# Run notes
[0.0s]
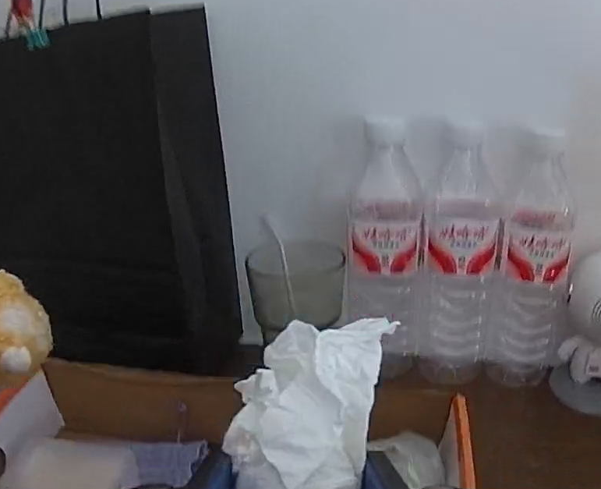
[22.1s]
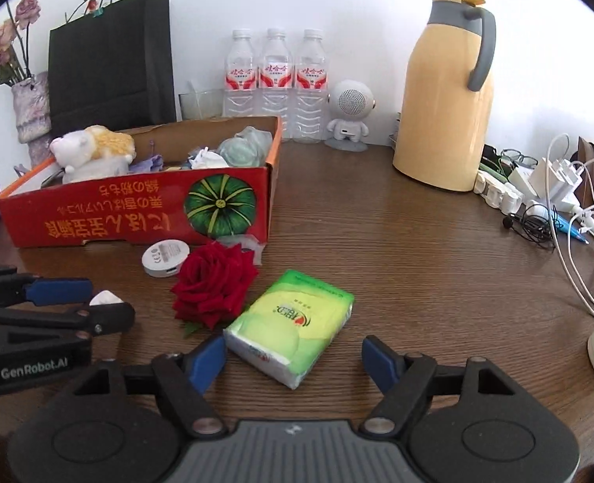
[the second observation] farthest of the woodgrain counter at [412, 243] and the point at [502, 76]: The point at [502, 76]
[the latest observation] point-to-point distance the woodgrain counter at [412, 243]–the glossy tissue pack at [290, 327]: 171 millimeters
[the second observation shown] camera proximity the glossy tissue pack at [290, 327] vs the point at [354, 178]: The glossy tissue pack at [290, 327]
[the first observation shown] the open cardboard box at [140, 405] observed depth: 405 millimeters
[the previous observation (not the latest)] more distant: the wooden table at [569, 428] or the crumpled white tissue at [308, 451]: The wooden table
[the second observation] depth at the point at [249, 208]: 217 millimeters
